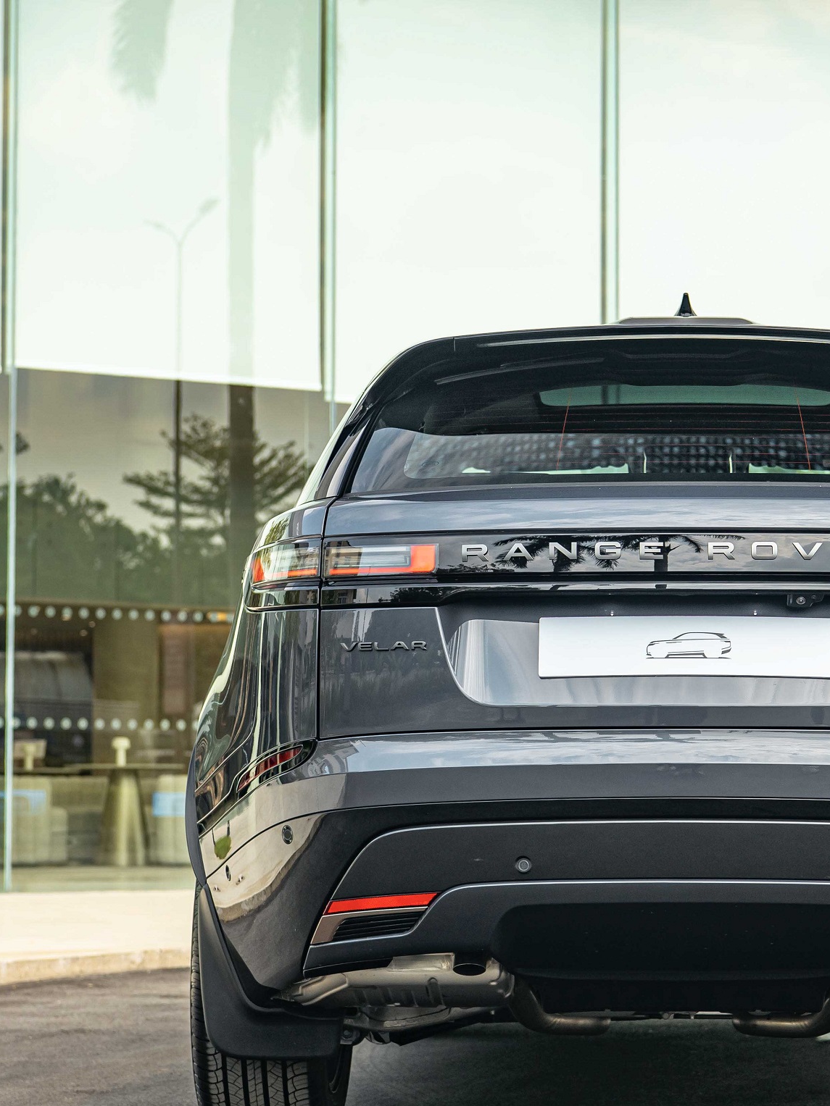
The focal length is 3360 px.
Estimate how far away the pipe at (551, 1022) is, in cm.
619.2
